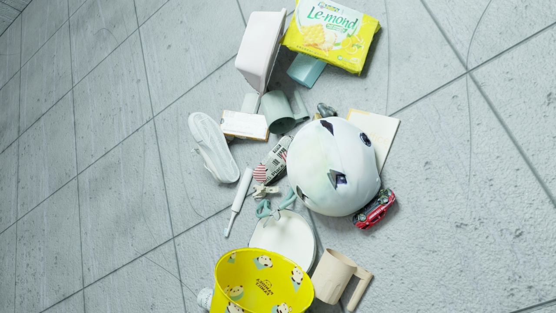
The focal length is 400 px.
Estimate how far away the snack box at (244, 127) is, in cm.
121.9
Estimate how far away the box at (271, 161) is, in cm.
112.1
